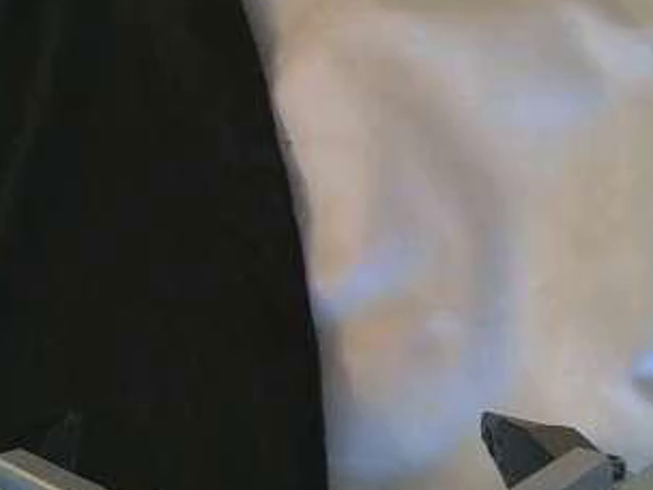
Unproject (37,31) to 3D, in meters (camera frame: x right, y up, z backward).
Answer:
(-0.140, 0.104, -0.395)

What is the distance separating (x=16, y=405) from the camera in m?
0.305

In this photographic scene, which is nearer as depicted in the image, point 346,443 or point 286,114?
point 346,443

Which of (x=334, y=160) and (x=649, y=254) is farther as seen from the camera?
(x=334, y=160)

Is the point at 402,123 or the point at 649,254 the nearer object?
the point at 649,254

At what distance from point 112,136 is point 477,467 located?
0.196 m

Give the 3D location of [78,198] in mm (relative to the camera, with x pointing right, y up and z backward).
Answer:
(-101, 19, -334)

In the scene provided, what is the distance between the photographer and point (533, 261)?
0.253 meters

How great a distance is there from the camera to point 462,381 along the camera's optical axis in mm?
250

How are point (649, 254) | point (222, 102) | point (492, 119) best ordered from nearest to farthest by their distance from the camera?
point (649, 254) → point (492, 119) → point (222, 102)

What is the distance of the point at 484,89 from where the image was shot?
278 millimetres

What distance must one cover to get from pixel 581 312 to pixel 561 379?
0.064ft

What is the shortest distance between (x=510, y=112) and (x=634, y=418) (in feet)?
0.329

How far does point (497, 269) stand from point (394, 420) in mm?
54

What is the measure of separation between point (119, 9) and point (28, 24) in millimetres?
63

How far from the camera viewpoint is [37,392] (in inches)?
11.96

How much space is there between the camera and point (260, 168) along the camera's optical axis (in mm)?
302

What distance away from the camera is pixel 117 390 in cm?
28.8

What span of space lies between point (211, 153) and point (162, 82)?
47 mm

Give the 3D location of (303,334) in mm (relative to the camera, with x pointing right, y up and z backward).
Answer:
(-8, -28, -269)

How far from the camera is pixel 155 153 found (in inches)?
12.84

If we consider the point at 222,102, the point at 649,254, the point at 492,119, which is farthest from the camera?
the point at 222,102

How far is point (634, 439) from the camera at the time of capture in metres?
0.225
